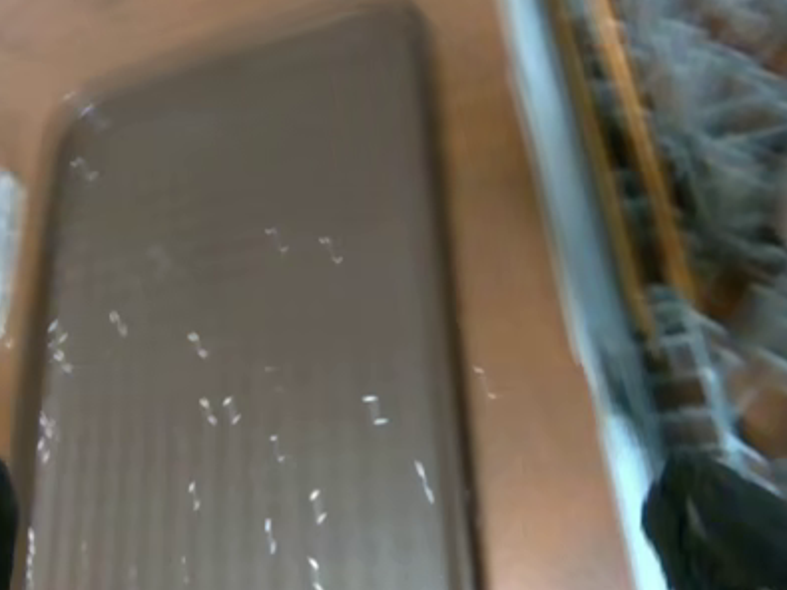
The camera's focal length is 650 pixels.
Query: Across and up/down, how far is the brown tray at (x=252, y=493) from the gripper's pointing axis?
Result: left: 0.040 m / down: 0.188 m
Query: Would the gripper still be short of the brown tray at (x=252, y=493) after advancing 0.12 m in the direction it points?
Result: yes
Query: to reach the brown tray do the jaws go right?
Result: no
